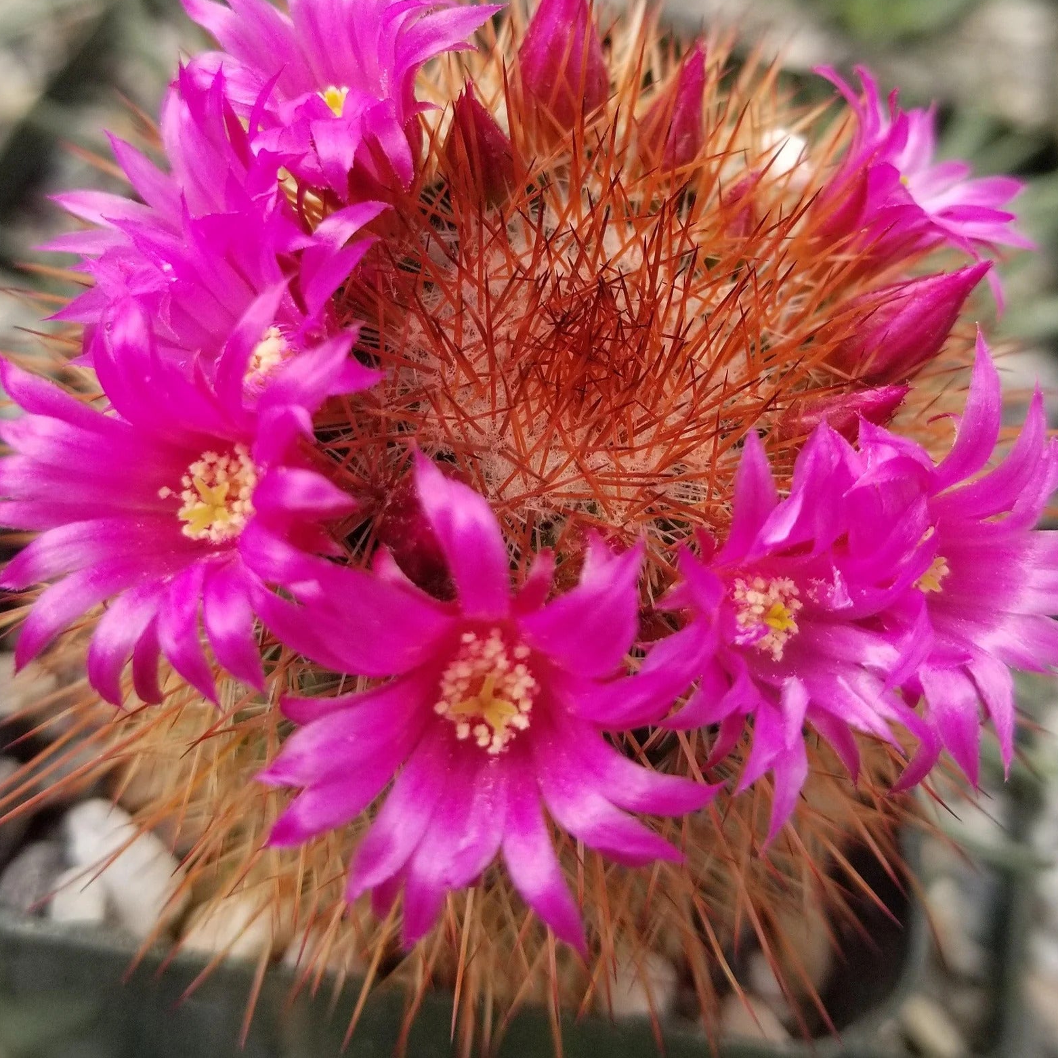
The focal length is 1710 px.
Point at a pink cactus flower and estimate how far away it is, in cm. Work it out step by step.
Pixel: (470, 721)
Opposite edges: (415, 464), (580, 947)
Span in the image = √((580 − 415)² + (947 − 464)²) = 510 px
Real span ≈ 3.3 cm
Depth = focal length × real span ÷ span in the image = 1710 × 3.3 ÷ 510 = 11.1 cm
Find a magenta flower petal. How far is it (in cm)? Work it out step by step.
Pixel: (537, 859)
Opposite edges: (510, 769), (580, 952)
Span in the image = √((580 − 510)² + (952 − 769)²) = 196 px
Real span ≈ 1.2 cm
Depth = focal length × real span ÷ span in the image = 1710 × 1.2 ÷ 196 = 10.5 cm
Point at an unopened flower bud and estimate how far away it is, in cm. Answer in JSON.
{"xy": [563, 49], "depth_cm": 14.2}
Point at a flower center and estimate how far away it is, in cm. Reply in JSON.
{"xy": [488, 691], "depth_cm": 11.3}
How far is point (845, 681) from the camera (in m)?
0.12
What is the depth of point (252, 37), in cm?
13.2
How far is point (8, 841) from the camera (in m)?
0.17
